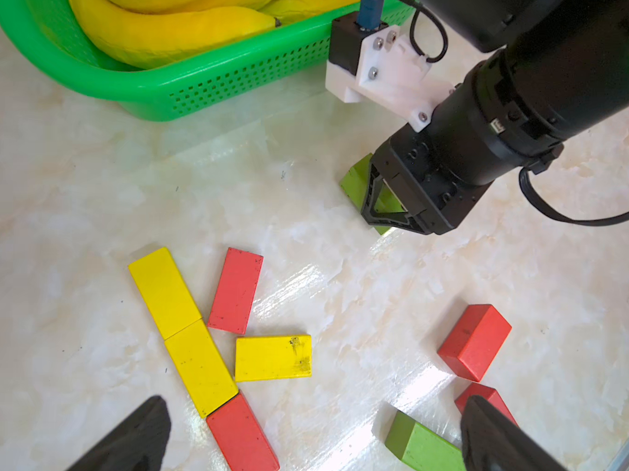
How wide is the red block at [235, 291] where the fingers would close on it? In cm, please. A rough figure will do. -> 3 centimetres, roughly.
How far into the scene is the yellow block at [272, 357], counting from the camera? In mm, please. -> 244 millimetres.
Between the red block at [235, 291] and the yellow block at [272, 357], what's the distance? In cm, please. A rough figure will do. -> About 6 centimetres, straight-line.
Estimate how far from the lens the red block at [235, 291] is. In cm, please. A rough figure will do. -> About 25 centimetres.
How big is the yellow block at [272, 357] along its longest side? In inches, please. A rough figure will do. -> Probably 2 inches.
